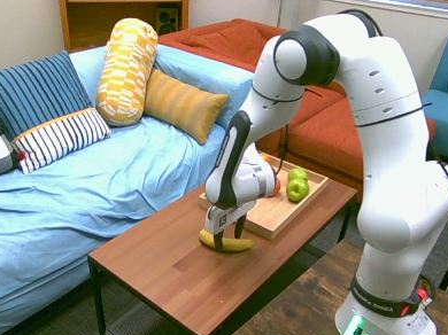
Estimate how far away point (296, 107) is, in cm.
97.3
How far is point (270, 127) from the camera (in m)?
0.983
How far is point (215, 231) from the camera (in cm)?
123.5
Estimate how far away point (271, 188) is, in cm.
112.6
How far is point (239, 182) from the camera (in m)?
1.063
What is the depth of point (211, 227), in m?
1.229
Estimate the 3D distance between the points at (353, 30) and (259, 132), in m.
0.271
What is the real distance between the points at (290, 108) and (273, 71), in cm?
9.0
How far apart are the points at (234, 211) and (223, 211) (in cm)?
6.1
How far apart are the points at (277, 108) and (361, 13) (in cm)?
23.1
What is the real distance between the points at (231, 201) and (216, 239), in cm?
25.7
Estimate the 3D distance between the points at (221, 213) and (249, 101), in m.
0.346
